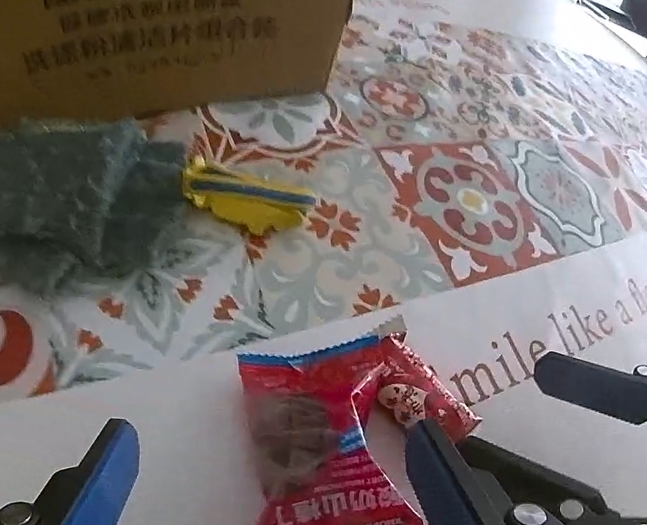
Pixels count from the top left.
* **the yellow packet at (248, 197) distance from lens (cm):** 18.6
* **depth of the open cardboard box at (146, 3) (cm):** 17.9
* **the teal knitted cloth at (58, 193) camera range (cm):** 16.6
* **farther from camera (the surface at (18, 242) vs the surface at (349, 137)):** surface at (349, 137)
